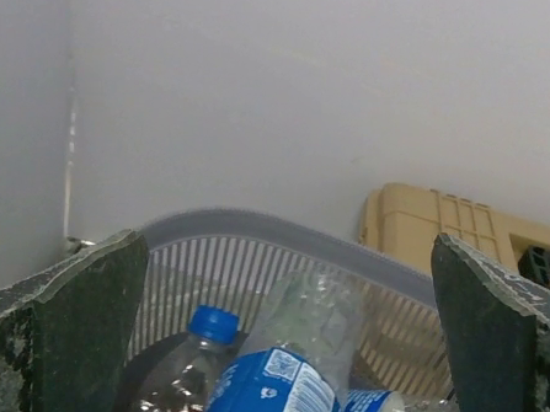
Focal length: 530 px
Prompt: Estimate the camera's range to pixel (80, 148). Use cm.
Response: 62.8 cm

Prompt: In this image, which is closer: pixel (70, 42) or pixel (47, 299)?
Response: Pixel (47, 299)

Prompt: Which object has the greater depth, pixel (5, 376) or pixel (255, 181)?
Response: Pixel (255, 181)

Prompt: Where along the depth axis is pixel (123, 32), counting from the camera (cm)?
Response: 53.4 cm

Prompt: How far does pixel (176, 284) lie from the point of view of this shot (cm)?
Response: 34.2 cm

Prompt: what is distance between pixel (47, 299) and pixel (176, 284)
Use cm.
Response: 24.8 cm

